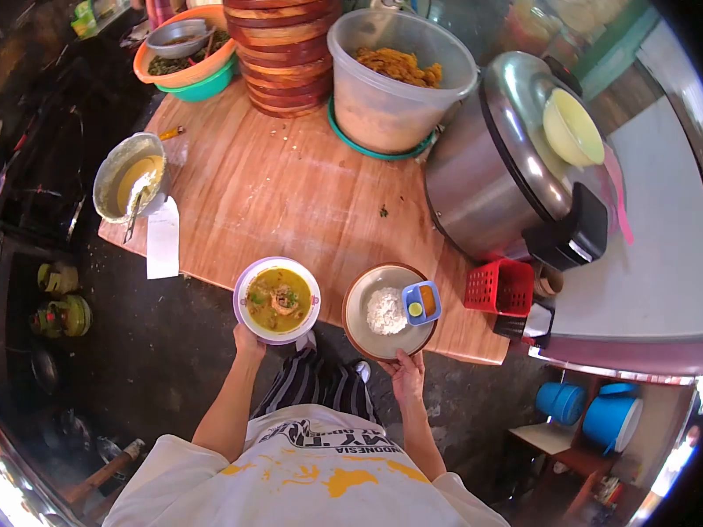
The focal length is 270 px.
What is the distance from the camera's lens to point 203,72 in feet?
1.50

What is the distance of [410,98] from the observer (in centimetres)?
41.9

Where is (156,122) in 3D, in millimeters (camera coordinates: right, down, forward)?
(-573, -424, 568)

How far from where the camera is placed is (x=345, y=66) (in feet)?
1.25

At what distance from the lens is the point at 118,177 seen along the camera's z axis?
49.3 cm

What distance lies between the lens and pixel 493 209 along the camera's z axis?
47.0 centimetres

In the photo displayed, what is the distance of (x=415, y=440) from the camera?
41.5 centimetres

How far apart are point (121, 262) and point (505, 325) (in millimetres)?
1928

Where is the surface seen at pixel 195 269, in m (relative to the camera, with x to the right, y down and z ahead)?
(-0.358, 0.017, 0.550)

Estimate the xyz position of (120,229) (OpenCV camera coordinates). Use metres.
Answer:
(-0.615, -0.089, 0.526)

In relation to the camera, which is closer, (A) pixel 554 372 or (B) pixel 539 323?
(B) pixel 539 323

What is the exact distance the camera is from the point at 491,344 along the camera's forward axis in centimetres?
61.8

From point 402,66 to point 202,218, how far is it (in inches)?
23.29

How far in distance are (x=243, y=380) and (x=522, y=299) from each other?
61.0 centimetres

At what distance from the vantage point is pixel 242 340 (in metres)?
0.48

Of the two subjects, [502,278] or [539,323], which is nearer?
[539,323]

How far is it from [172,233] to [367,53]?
656mm

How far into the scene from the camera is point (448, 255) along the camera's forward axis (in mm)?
635

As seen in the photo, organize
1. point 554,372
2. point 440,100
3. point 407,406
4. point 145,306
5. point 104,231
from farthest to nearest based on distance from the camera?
point 554,372 → point 145,306 → point 104,231 → point 407,406 → point 440,100

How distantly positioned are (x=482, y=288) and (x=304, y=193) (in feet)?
1.50

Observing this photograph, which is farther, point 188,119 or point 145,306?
point 145,306

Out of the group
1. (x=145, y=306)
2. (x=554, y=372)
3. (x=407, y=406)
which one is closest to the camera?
(x=407, y=406)

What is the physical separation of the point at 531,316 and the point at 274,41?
2.600 feet
